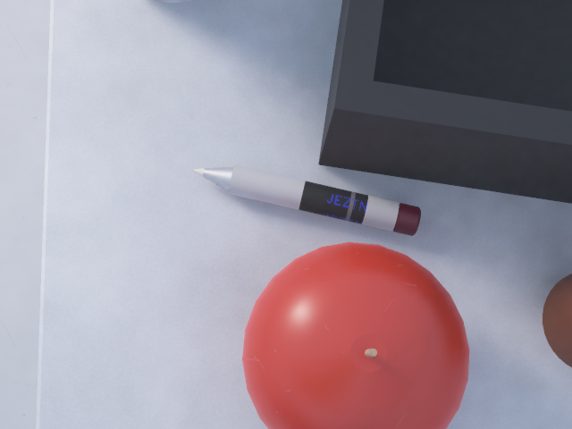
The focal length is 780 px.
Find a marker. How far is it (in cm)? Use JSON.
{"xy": [315, 198], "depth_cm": 32.1}
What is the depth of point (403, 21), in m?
0.348
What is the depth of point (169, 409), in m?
0.315
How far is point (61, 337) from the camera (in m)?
0.320
